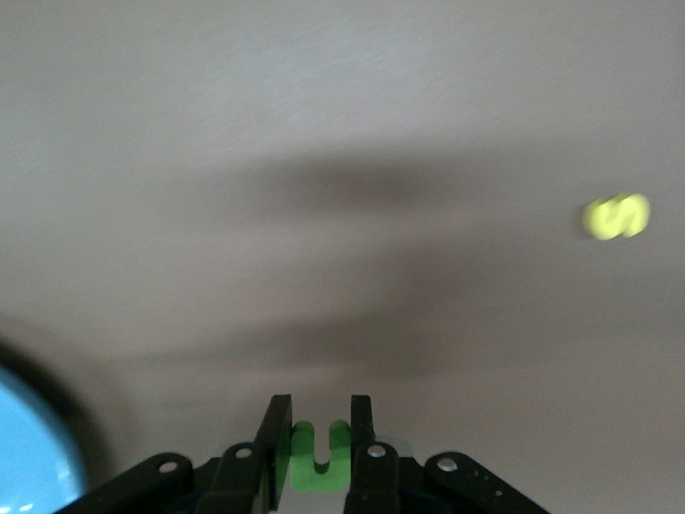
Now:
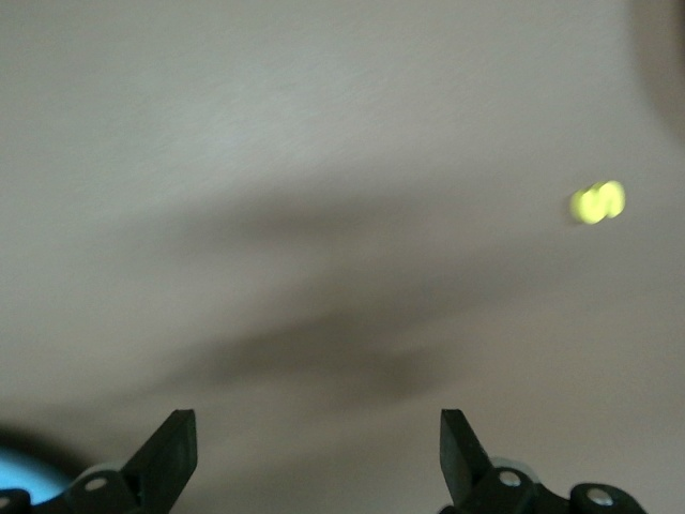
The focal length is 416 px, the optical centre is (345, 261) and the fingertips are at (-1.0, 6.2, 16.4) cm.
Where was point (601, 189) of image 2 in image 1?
[622, 202]
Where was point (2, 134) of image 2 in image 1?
out of view
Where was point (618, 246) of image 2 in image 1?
[629, 269]
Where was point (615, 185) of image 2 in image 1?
[641, 200]
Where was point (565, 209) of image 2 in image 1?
[577, 218]
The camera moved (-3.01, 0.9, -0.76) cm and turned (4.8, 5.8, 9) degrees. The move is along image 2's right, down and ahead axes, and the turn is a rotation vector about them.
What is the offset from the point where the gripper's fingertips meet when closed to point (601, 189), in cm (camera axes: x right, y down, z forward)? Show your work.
Match in image 1: (622, 202)
Lens distortion: small
Corrected for the turn = (622, 202) rotated by (-4.8, -5.8, -9) degrees = (553, 203)
Shift in x = 553 - 601 = -48 px
Pixels from centre = 553 - 345 = 208 px
Depth = (focal length × move right - pixels from centre × move ahead) / shift = (416 × (-3.01) - 208 × (-0.76)) / (-48) = (-1252.16 - (-158.08)) / (-48) = -1094.08 / (-48) = 22.8 cm
Right of the camera = (x - centre x) × depth / focal length = (601 - 345) × 22.8 / 416 = 14.0 cm
Down from the camera = (y - centre y) × depth / focal length = (189 - 261) × 22.8 / 416 = -3.9 cm
From the fingertips = (right, down, depth) - fingertips = (14.0, -3.9, 22.8) - (-1.0, 6.2, 16.4) = (15.0, -10.1, 6.4) cm
Between the fingers? no
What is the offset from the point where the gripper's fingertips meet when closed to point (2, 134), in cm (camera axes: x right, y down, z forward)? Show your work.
Match in image 1: out of view, so can't triangulate
Depth ≈ 18.9 cm
Right of the camera ≈ -15.8 cm
Down from the camera ≈ -5.8 cm
From the fingertips = (right, down, depth) - fingertips = (-15.8, -5.8, 18.9) - (-1.0, 6.2, 16.4) = (-14.8, -12.0, 2.5) cm
Between the fingers? no
